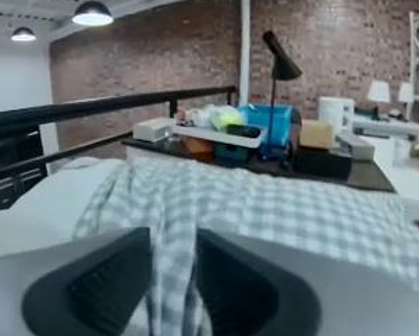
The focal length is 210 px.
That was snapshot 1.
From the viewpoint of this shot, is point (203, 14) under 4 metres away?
Yep
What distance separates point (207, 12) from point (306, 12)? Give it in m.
1.42
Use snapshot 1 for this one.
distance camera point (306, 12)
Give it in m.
2.15
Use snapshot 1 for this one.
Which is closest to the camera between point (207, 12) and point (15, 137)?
point (207, 12)
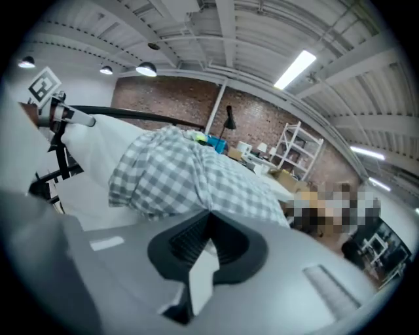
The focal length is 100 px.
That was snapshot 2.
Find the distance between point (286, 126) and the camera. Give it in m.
2.34
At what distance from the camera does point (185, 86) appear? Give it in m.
2.73
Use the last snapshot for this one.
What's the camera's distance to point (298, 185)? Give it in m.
0.77
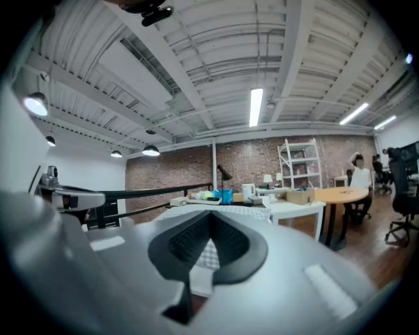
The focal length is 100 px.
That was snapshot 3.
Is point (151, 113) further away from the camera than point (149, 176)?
Nope
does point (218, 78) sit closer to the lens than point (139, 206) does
Yep
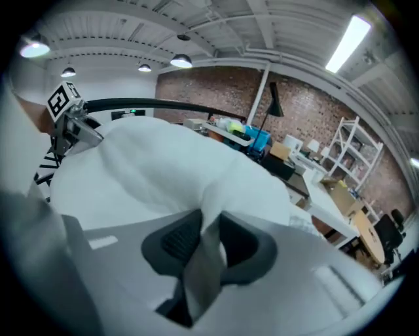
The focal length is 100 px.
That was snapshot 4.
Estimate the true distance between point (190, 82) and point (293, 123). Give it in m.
3.84
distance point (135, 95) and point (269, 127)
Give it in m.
6.45
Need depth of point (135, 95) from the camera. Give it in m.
3.91
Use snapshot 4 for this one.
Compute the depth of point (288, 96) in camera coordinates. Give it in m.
1.73
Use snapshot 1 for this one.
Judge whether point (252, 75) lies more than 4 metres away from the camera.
Nope
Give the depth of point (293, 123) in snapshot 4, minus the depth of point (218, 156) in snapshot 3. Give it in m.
-1.57
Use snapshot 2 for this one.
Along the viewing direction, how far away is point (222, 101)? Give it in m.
2.65
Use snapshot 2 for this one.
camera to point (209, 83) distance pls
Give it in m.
2.56
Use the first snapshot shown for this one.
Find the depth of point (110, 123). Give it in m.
4.26
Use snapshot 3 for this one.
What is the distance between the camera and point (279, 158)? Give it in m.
2.77
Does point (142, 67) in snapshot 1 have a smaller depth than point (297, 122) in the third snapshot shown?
Nope
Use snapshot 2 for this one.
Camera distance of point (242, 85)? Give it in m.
2.37
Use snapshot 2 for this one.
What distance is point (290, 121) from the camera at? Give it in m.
2.34
